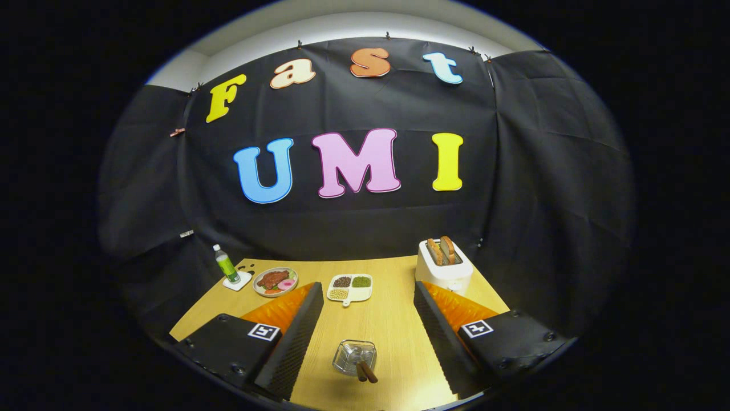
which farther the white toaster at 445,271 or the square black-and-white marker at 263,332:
the white toaster
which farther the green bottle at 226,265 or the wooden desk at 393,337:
the green bottle
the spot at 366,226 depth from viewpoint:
34.1 inches
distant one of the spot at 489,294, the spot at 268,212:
the spot at 268,212
